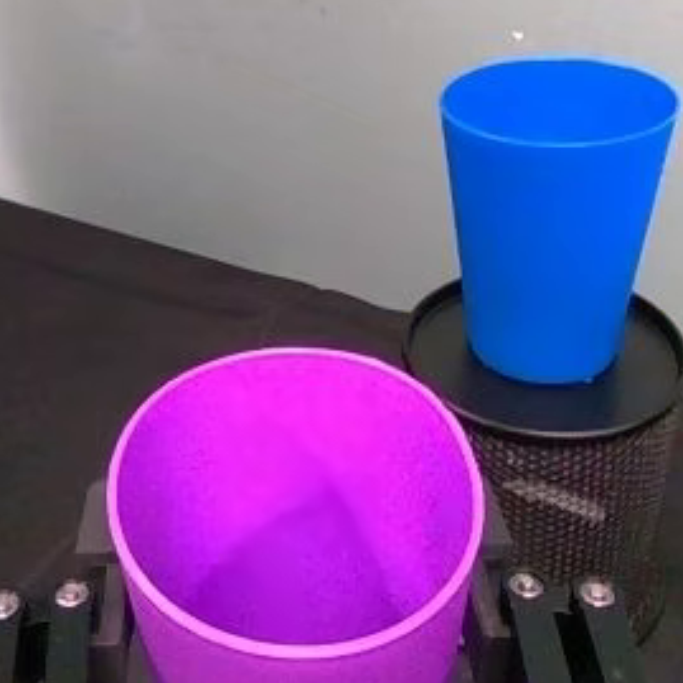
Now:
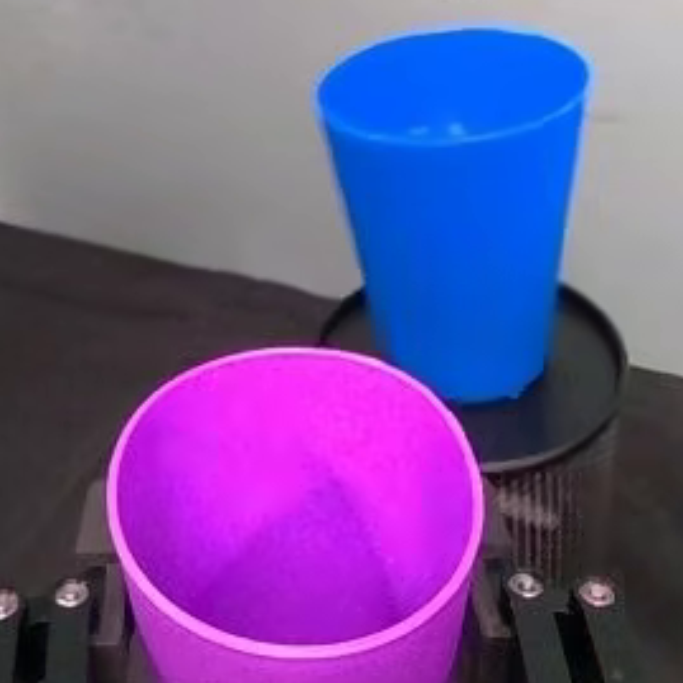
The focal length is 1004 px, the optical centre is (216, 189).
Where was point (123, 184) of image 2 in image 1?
[170, 203]
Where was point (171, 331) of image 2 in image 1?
[243, 328]
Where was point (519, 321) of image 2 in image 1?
[599, 312]
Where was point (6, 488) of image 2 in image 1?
[91, 455]
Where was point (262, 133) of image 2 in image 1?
[312, 163]
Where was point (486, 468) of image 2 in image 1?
[565, 437]
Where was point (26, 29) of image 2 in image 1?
[92, 48]
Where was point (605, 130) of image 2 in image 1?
hidden
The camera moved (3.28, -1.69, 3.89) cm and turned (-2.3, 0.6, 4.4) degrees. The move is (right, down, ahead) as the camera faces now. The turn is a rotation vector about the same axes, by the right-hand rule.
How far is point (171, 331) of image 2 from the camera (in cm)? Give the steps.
Same point in image 1: (243, 328)
Lens distortion: small
Without the rotation = (243, 328) rotated by (2.3, -0.6, -4.4) degrees = (241, 285)
Shift in x = 241 − 171 = 70 px
Pixels from centre = 241 − 216 = 25 px
Depth = (focal length × move right − pixels from centre × move ahead) ÷ shift = (1004 × 3.28 − 25 × 3.89) ÷ 70 = (3293.12 − 97.25) ÷ 70 = 3195.87 ÷ 70 = 45.7 cm
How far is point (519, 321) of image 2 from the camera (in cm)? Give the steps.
Same point in image 1: (599, 312)
Lens distortion: small
Without the rotation = (599, 312) rotated by (2.3, -0.6, -4.4) degrees = (592, 242)
Shift in y = 242 − 321 = -79 px
Pixels from centre = 242 − 189 = 53 px
Depth = (focal length × move down − pixels from centre × move ahead) ÷ shift = (1004 × (-1.69) − 53 × 3.89) ÷ (-79) = (-1696.76 − 206.17) ÷ (-79) = -1902.93 ÷ (-79) = 24.1 cm
